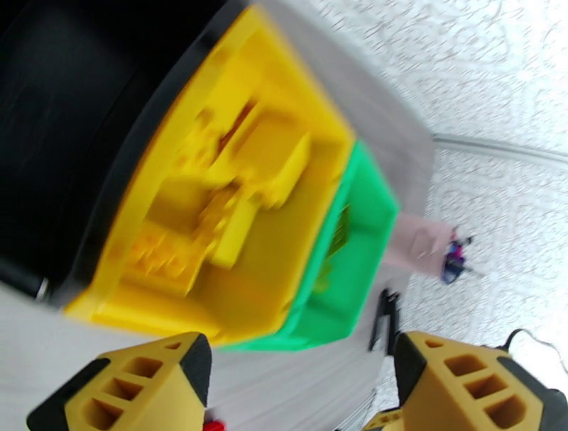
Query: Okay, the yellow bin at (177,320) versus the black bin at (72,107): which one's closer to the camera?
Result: The black bin.
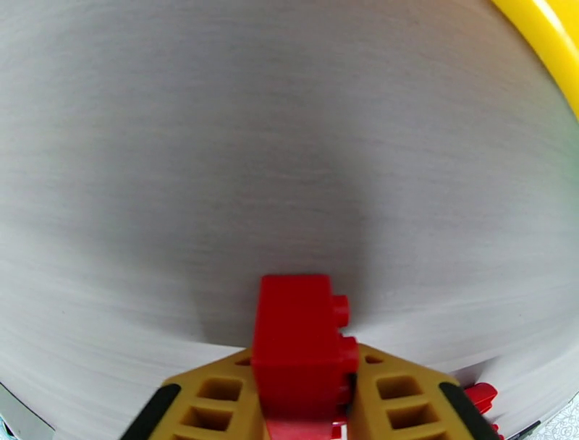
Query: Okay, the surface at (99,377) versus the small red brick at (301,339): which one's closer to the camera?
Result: The small red brick at (301,339).
